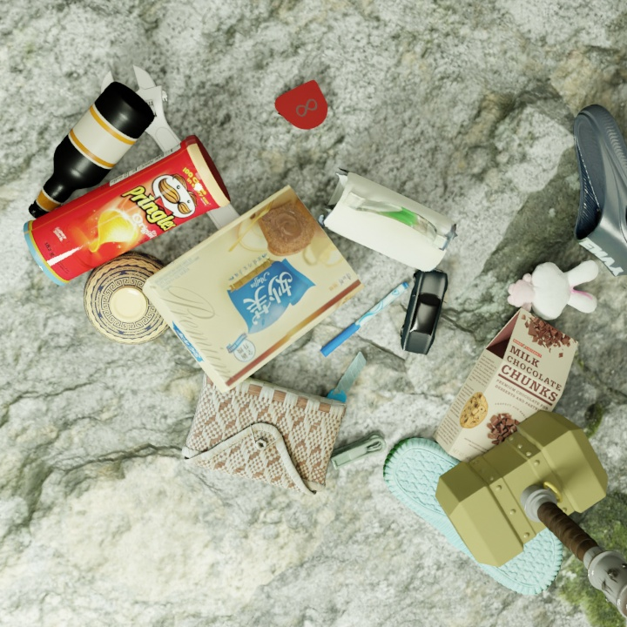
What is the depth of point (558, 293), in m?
1.032
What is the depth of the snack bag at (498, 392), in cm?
104.5
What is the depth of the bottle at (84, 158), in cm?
89.9
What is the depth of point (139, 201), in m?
0.857
